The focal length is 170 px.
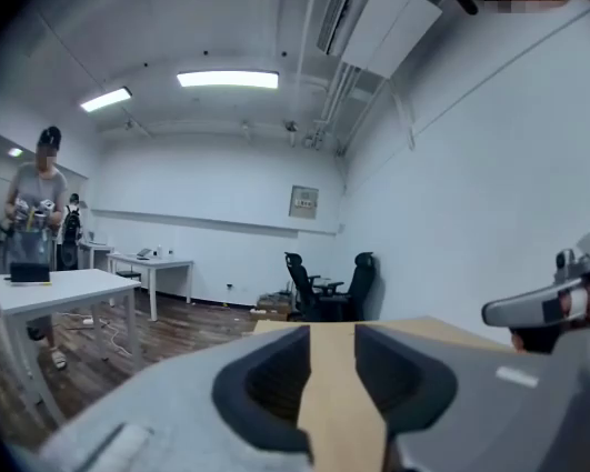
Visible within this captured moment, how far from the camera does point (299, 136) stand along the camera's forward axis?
271.5 cm

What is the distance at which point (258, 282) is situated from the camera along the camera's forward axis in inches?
109.64

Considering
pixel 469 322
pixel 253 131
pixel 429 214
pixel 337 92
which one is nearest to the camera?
pixel 469 322

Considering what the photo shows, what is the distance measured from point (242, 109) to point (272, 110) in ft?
1.645

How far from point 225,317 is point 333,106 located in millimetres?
3333

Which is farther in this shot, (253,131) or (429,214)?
(253,131)

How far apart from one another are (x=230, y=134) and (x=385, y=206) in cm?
296.3

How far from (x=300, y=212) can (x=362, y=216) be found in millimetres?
1135

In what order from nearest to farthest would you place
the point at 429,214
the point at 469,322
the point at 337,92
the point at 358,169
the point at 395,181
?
1. the point at 469,322
2. the point at 429,214
3. the point at 395,181
4. the point at 337,92
5. the point at 358,169

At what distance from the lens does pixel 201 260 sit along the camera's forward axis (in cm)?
278.2

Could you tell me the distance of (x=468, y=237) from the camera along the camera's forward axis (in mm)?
589

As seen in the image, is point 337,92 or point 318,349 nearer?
point 318,349

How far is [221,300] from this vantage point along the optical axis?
2.742 meters

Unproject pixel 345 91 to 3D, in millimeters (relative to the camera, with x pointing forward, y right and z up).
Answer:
(1659, 541, 1806)

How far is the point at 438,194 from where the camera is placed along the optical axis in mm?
828

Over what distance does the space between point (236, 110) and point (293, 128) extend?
1.114 meters

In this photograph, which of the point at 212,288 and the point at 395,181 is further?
the point at 212,288

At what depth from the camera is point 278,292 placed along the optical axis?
258.0 cm

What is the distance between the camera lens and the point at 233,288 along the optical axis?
2.765 meters

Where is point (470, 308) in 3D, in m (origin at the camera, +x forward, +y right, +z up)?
(0.506, 0.842, -0.355)

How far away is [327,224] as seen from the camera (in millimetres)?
2801

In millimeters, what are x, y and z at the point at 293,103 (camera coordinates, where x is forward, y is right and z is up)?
(1966, -75, 1782)

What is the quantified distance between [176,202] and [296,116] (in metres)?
2.479
